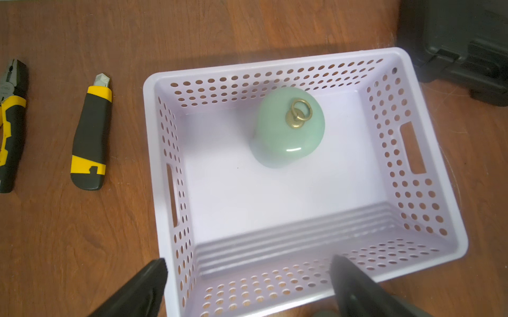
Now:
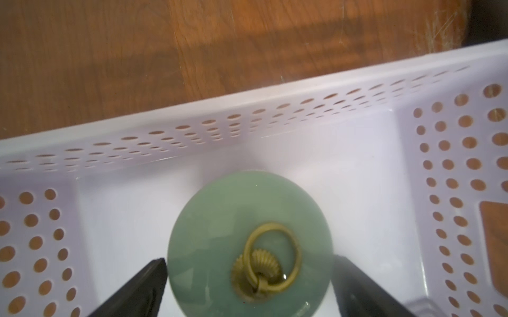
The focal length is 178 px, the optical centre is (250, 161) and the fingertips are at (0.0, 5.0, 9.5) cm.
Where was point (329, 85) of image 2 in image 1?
[319, 59]
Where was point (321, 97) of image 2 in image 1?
[317, 67]
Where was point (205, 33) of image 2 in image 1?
[252, 46]
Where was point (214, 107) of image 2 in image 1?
[262, 65]
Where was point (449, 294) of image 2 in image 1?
[395, 190]
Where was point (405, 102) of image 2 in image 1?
[362, 85]
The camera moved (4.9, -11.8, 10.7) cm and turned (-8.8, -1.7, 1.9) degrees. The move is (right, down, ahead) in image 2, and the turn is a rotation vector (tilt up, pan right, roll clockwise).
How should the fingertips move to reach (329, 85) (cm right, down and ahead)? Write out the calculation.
Same point in image 1: (319, 59)
Lens distortion: small, but non-square pixels can throw off triangulation
Depth by eye ≈ 9.6 cm
Right of the camera ≈ 4.2 cm
Down from the camera ≈ -3.8 cm
Offset = (right, down, depth) - fingertips = (4.2, -3.8, 9.6) - (0.0, 5.0, 9.5) = (4.2, -8.8, 0.1) cm
If I closed now, would that point be between the fingertips? no
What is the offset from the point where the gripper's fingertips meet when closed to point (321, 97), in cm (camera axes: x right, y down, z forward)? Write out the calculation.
Same point in image 1: (317, 67)
Lens distortion: small, but non-square pixels can throw off triangulation
Depth by eye ≈ 10.6 cm
Right of the camera ≈ 4.2 cm
Down from the camera ≈ -3.6 cm
Offset = (right, down, depth) - fingertips = (4.2, -3.6, 10.6) - (0.0, 5.0, 9.5) = (4.2, -8.6, 1.1) cm
If I closed now, would that point be between the fingertips? no
